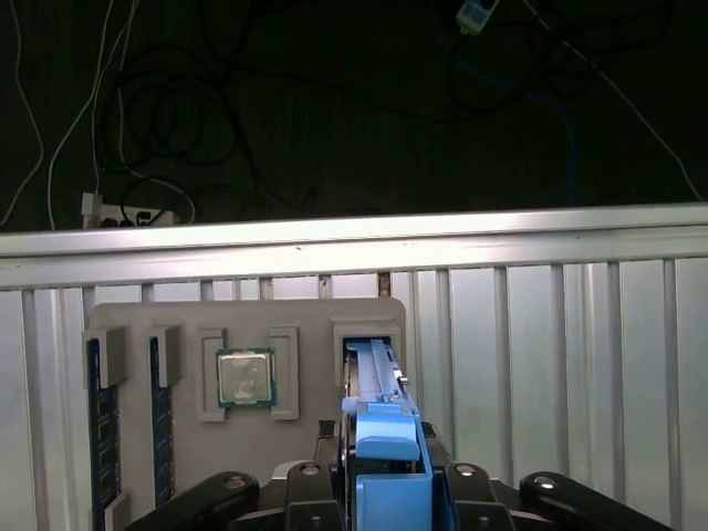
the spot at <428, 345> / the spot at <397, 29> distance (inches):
42
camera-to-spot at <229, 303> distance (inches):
11
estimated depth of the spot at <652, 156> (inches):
45
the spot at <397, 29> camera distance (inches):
44
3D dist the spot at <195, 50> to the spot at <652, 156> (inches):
48
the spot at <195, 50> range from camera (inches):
44
